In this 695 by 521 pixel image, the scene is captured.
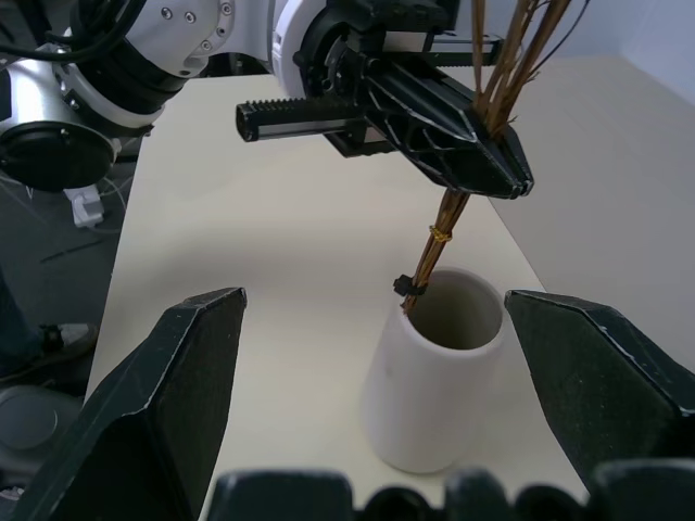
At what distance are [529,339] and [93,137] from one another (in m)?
0.282

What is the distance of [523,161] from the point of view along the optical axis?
123 mm

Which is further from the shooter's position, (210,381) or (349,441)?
(349,441)

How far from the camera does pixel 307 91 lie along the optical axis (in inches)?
7.26

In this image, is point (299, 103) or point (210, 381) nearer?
point (210, 381)

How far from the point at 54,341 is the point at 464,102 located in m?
1.159

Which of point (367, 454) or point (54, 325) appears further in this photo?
point (54, 325)

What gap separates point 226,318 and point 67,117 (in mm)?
241

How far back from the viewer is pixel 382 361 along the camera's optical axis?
25.6 centimetres

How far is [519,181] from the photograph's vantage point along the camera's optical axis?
0.119 meters

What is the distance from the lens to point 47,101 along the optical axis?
0.839ft

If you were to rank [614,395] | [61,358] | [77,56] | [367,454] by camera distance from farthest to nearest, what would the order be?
[61,358], [367,454], [77,56], [614,395]

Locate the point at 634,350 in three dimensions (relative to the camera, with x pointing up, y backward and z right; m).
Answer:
(-0.014, -0.066, 0.046)

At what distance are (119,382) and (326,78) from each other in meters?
0.147

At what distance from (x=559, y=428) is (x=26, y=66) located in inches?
13.06

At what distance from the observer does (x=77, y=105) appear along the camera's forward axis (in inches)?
10.15

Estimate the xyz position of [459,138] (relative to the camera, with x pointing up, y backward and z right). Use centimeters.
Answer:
(3.5, -12.5, 3.5)

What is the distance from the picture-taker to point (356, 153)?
0.192 metres

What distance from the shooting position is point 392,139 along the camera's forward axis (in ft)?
0.495

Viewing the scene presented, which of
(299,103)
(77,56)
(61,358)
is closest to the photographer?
(299,103)

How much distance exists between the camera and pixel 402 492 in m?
0.052

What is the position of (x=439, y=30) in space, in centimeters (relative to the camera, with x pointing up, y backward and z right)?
(8.8, -16.5, 3.8)

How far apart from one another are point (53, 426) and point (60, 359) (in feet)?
2.436
